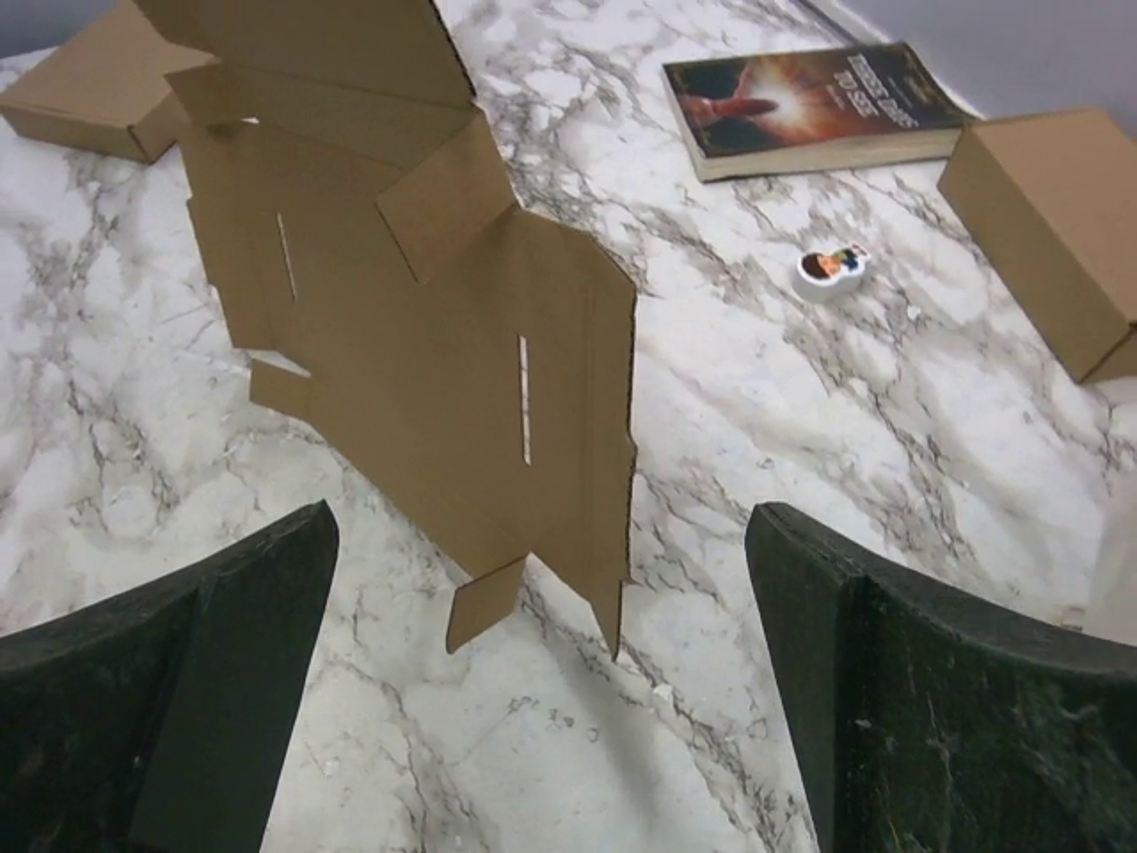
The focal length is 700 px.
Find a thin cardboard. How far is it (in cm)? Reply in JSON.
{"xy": [455, 327], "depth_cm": 24.5}
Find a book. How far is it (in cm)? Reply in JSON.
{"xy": [839, 107], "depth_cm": 52.9}
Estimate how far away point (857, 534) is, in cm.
35.4
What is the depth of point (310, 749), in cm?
30.6
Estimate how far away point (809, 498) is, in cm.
36.5
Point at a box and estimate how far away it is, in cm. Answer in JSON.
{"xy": [1040, 187], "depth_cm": 41.8}
